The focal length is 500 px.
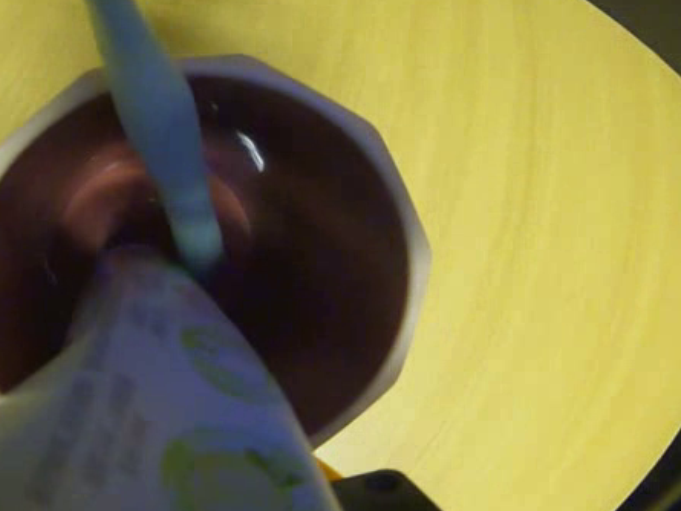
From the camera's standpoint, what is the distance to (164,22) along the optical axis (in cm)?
21.7

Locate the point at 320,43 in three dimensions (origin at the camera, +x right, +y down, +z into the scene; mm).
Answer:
(-3, -127, 248)

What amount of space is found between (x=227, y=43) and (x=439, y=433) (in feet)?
0.884

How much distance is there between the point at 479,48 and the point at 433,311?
18.0cm

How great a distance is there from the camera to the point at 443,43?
0.913 feet

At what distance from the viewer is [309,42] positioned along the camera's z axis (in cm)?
24.6

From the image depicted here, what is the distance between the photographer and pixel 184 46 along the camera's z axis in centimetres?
22.0

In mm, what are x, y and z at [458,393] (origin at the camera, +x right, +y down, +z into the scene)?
(75, 89, 269)

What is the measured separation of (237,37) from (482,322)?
0.730ft

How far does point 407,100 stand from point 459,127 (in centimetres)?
3.7

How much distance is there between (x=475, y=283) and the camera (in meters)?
0.273

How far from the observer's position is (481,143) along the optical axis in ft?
0.920

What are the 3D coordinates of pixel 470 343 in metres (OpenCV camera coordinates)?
(0.078, 0.057, 0.272)

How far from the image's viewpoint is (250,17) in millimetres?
235

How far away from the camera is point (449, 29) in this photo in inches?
11.09

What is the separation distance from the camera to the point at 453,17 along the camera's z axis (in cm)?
28.5
